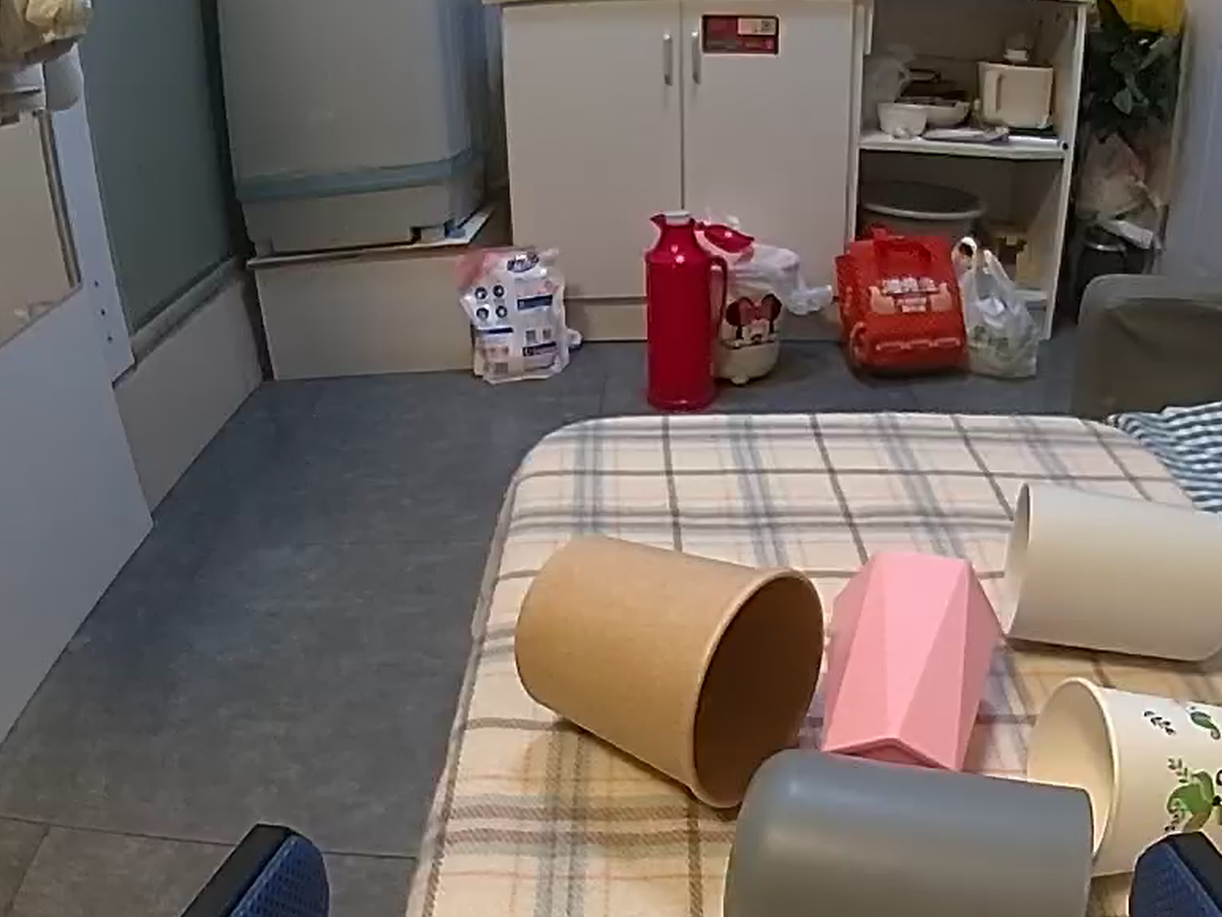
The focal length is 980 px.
<question>Seen from the camera, is the motion left or right when the hand shifts sideways from where the large white cup near (1161, 765) is to where the brown paper cup near (686, 659) is?</question>
<answer>left</answer>
<question>Would a left-to-right scan of this photo reach the large white cup near (1161, 765) before the brown paper cup near (686, 659)?</question>
<answer>no</answer>
